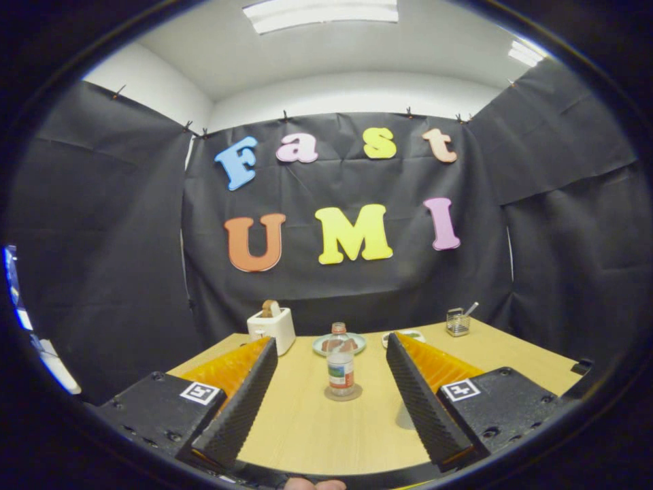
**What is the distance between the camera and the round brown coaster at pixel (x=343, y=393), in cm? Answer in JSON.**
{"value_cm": 42.2}

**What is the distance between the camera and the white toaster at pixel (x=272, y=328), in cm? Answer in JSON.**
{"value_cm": 69.5}

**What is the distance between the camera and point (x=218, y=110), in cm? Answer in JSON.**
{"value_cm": 156.2}

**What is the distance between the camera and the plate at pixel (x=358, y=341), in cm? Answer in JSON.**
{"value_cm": 79.4}

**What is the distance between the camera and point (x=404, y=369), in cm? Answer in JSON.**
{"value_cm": 10.4}

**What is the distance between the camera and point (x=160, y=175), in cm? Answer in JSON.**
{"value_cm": 87.6}

